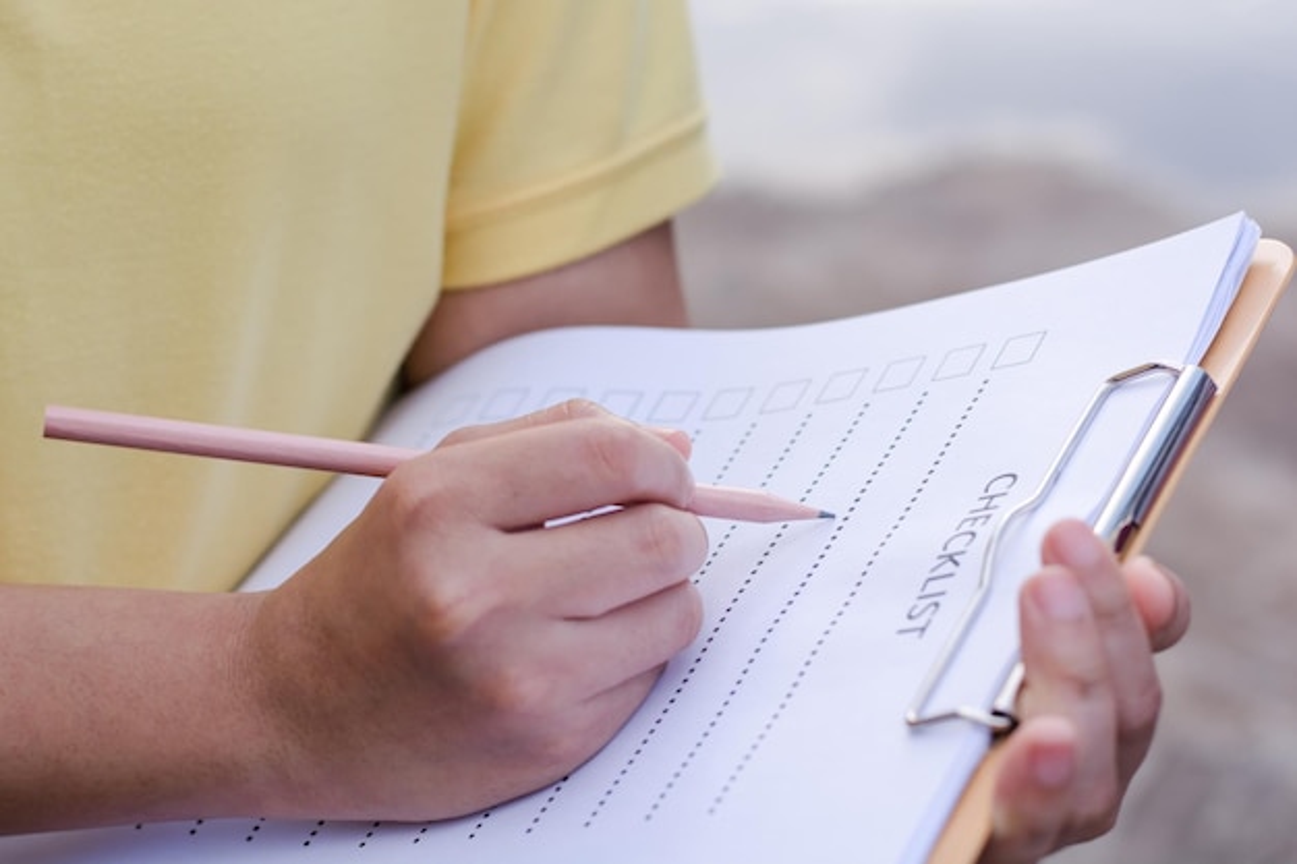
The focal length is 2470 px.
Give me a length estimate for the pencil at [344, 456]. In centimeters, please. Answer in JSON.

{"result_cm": 17.6}

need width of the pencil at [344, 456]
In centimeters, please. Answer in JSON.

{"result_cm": 0.6}

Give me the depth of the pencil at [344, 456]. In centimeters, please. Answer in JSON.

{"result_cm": 55.4}

